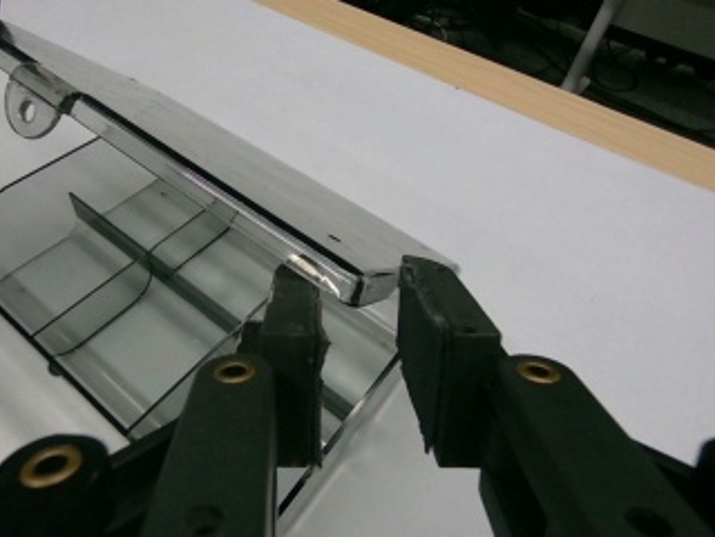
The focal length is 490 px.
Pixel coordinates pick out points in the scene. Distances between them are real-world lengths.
[request] How much is the distance from point (222, 63) to point (561, 61)?
[reply] 173.1 cm
[request] Is point (615, 265) more remote from the camera than point (532, 95)?
[reply] nope
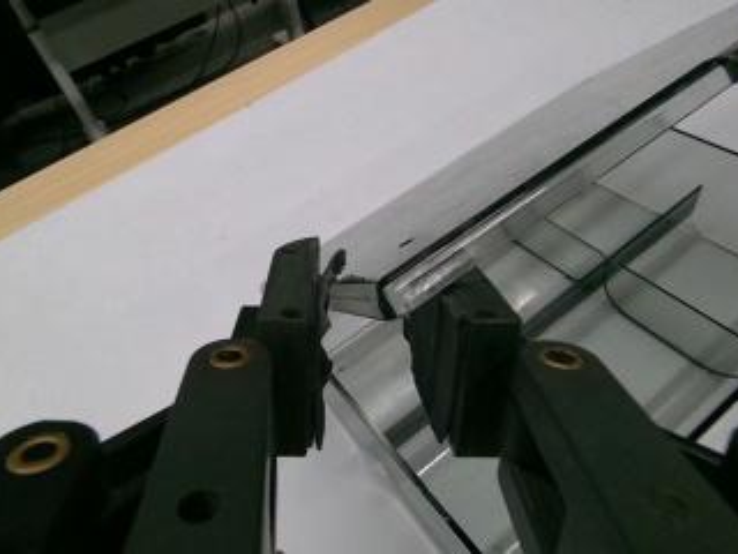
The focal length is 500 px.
[request] How much is the distance from point (374, 358) to point (536, 416)?
[reply] 15.6 cm
[request] Is point (536, 416) more remote from the camera than point (494, 105)?
[reply] nope
